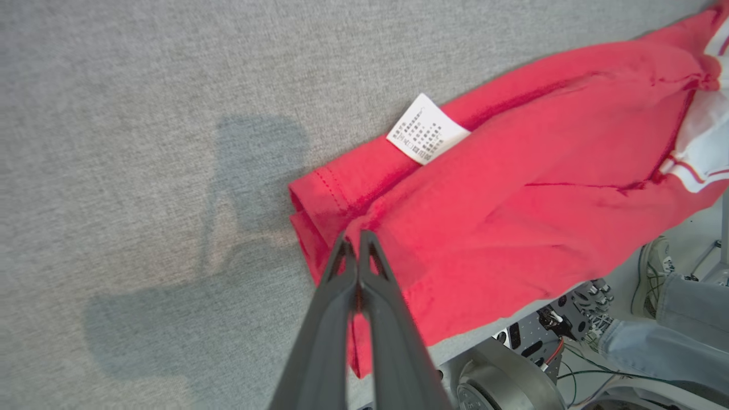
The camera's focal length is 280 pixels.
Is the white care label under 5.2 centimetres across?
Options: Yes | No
Yes
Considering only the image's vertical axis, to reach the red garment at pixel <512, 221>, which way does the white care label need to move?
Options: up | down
down
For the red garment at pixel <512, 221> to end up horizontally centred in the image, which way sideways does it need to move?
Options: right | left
left
